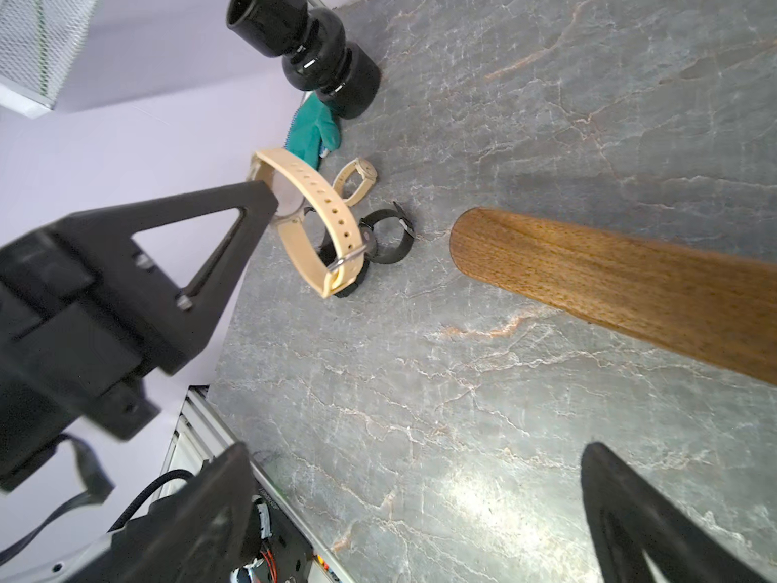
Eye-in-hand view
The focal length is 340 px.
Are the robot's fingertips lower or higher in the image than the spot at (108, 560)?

higher

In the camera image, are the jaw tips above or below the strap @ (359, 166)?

below

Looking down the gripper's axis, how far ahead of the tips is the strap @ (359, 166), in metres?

about 0.377 metres

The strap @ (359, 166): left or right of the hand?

left

